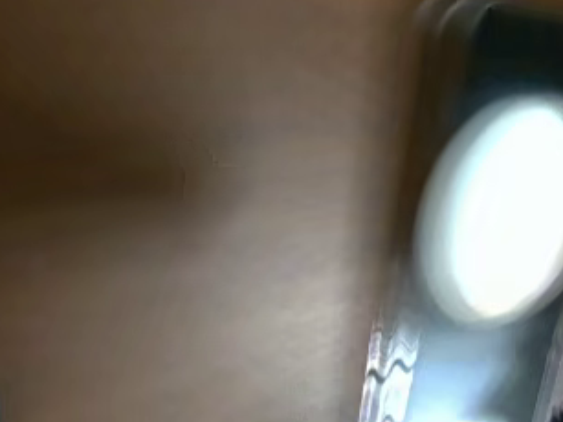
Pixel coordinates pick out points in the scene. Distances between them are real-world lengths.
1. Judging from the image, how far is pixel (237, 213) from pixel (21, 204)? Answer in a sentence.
From pixel (237, 213) to pixel (21, 204) it is 4.0 cm.
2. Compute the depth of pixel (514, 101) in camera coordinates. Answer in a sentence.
Looking through the camera, pixel (514, 101) is about 14.0 cm away.
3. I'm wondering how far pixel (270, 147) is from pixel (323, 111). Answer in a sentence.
distance from pixel (323, 111) to pixel (270, 147) is roughly 1.4 cm
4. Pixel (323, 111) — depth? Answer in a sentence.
The camera sees pixel (323, 111) at a depth of 12.2 cm.
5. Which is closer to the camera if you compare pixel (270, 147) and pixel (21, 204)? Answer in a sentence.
Looking at pixel (270, 147) and pixel (21, 204), what sits nearer the lens is pixel (21, 204).
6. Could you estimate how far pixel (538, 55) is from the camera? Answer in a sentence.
Seen from the camera, pixel (538, 55) lies at a depth of 14.1 cm.
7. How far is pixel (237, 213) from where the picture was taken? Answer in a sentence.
Measured from the camera, pixel (237, 213) is 11.8 cm away.
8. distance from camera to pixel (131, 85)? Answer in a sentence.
Seen from the camera, pixel (131, 85) lies at a depth of 10.0 cm.
